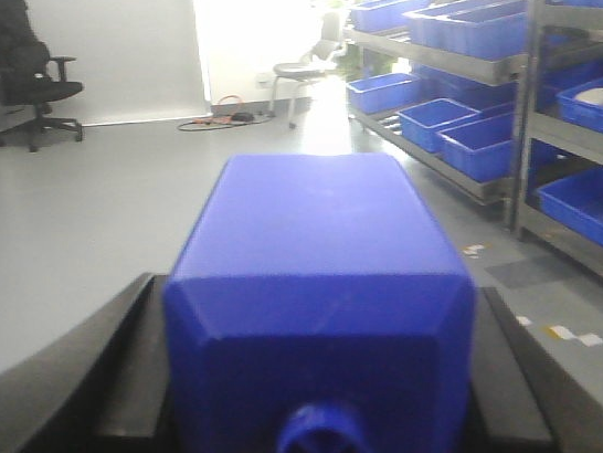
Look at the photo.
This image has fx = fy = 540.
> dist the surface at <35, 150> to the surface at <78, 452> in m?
approx. 4.140 m
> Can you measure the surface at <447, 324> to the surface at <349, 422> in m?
approx. 0.018 m
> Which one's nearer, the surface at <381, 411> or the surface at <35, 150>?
the surface at <381, 411>
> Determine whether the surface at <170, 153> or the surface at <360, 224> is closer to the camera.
the surface at <360, 224>
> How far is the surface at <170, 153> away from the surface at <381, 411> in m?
approx. 3.667 m
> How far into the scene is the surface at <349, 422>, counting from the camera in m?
approx. 0.073 m
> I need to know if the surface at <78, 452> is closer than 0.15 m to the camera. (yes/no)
yes
